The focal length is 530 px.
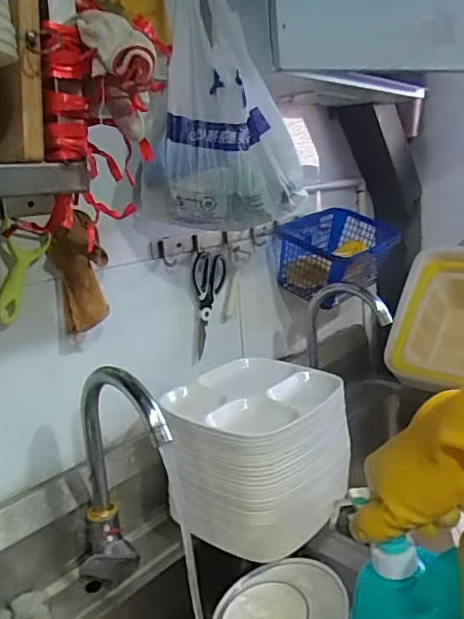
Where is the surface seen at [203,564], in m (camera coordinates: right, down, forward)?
(-0.045, 0.408, 0.886)

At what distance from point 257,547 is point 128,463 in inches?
9.22

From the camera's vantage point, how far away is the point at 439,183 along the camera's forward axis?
1.39m

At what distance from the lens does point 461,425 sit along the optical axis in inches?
14.53

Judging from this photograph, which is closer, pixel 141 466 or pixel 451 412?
pixel 451 412

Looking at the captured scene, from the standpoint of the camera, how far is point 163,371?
936mm

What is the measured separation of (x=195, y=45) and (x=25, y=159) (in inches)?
17.38

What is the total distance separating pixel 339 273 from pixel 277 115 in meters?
0.35

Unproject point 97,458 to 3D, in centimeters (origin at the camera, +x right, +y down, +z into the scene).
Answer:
(-18.1, 20.0, 74.1)

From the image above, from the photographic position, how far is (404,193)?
1350 millimetres

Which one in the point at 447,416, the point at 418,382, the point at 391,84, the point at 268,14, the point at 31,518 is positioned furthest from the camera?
the point at 418,382

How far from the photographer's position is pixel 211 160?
75.7cm

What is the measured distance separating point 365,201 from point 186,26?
2.346 ft

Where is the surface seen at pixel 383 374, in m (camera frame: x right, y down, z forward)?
(0.386, 0.165, 1.356)

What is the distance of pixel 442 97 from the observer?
122.6 cm

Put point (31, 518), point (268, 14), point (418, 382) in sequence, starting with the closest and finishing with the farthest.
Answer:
point (31, 518) < point (268, 14) < point (418, 382)

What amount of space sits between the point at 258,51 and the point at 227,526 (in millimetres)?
774

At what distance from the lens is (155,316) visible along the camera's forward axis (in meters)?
0.92

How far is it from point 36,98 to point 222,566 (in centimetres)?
76.0

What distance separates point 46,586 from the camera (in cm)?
75.6

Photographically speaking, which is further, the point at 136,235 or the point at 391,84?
the point at 391,84

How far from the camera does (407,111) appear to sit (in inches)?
48.93

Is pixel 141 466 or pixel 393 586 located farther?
pixel 141 466
